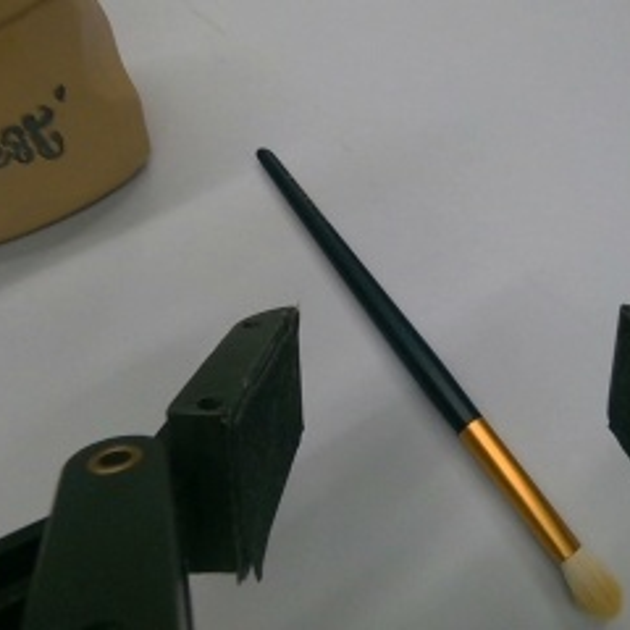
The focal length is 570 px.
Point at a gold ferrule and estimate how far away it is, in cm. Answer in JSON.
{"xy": [557, 539], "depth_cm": 12.4}
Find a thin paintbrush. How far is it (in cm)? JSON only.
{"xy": [594, 586], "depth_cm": 11.9}
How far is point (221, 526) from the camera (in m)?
0.070
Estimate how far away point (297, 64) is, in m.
0.208
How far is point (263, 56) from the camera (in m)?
0.209
